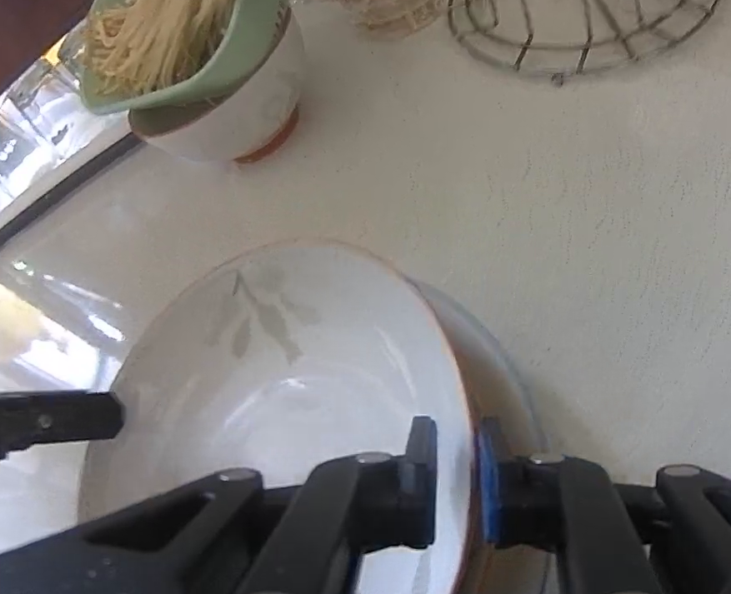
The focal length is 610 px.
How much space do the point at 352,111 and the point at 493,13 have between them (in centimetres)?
10.3

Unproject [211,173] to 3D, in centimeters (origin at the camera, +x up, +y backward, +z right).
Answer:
(7.9, -38.6, -10.1)

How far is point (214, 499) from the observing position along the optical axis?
0.085m

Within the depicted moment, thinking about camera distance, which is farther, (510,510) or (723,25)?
(723,25)

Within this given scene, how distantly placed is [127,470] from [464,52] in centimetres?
28.0

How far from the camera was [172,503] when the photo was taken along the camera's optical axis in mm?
83

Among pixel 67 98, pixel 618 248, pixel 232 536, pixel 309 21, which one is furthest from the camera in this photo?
pixel 67 98

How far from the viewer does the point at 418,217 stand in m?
0.290

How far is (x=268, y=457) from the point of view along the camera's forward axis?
20.7 centimetres

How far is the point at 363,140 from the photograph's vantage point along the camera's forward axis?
1.099ft

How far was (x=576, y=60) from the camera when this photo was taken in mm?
293

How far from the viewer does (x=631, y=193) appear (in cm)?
24.4

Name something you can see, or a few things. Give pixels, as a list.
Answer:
- wire stand [592,10]

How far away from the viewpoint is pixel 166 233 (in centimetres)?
37.8

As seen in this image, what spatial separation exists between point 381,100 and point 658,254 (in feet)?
0.617

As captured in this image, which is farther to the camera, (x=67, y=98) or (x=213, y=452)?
(x=67, y=98)

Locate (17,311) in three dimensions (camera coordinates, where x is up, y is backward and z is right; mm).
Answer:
(-13, -431, -276)

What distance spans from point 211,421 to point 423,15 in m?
0.280
